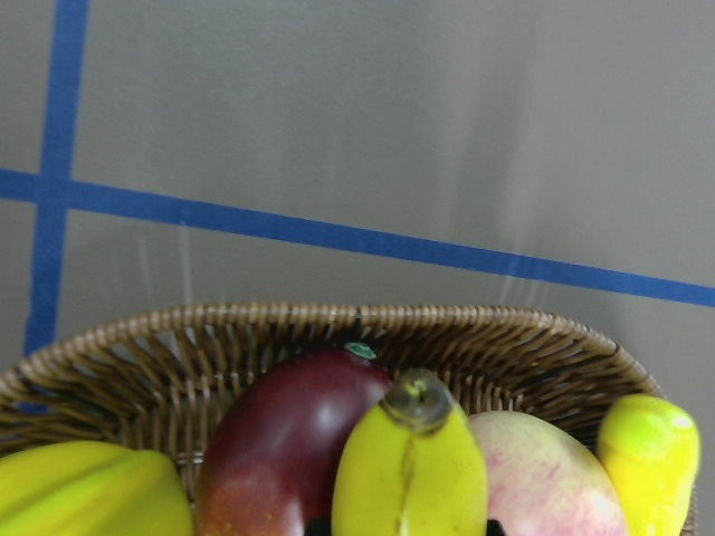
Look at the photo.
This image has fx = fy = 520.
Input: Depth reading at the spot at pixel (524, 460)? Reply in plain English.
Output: Depth: 17.7 cm.
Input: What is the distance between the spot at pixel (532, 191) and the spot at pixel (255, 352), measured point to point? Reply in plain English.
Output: 14.0 cm or so.
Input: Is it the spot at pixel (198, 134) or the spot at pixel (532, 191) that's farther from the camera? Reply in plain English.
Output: The spot at pixel (532, 191), by depth.
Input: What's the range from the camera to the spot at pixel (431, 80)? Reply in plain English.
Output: That's 21.3 cm.
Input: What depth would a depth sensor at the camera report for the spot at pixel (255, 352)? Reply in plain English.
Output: The depth is 18.8 cm.
